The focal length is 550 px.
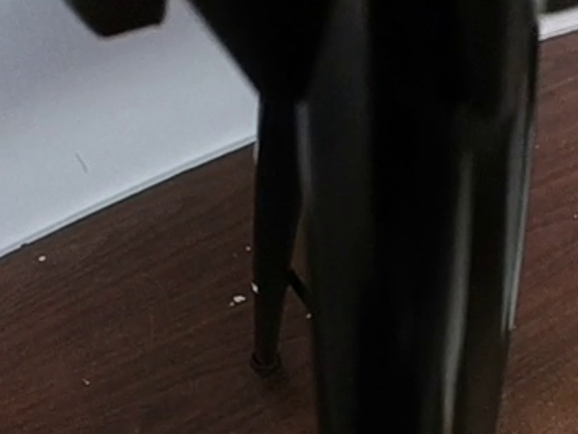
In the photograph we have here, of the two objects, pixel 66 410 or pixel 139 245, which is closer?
pixel 66 410

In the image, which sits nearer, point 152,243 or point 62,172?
point 152,243

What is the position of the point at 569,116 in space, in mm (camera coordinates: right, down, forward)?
(255, -95, 454)

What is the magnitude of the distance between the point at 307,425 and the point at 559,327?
0.17 m

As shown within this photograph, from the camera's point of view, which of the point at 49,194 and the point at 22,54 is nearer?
the point at 22,54

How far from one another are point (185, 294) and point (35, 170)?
0.22 metres

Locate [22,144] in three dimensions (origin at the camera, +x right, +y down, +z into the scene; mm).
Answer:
(-254, -68, 480)

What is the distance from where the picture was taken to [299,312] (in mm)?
370

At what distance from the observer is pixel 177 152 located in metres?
0.54

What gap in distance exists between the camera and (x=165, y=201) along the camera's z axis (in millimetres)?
493

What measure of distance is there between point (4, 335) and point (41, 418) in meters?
0.10

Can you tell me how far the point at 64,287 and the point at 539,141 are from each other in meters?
0.43

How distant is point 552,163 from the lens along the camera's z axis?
0.41 meters

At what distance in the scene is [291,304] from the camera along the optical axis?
1.230 feet

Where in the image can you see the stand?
[407, 232]

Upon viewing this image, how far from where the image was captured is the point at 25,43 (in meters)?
0.43

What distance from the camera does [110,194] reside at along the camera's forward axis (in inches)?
20.61

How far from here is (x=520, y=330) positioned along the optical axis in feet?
1.03
